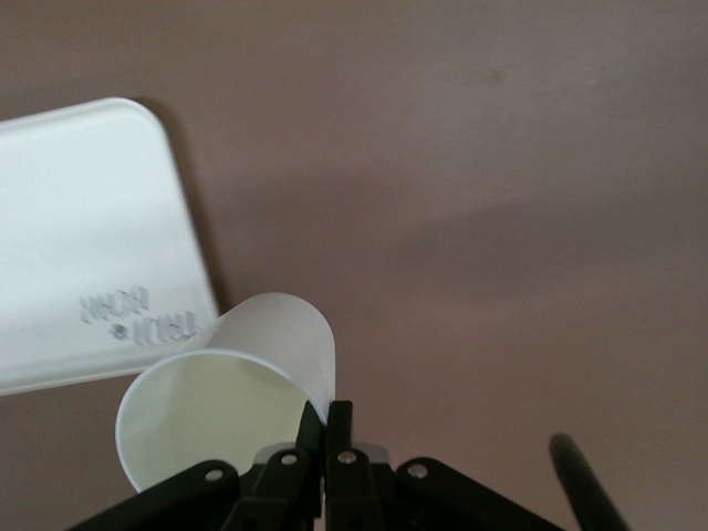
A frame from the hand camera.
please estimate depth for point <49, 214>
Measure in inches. I'd estimate 13.7 inches.
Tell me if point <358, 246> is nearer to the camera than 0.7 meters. Yes.
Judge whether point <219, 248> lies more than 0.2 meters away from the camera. Yes.
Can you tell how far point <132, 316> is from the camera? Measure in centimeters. About 37.1 centimeters.
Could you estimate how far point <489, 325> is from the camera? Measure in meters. That's 0.360 meters.
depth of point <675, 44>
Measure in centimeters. Point <675, 44> sits about 29.8 centimeters away.
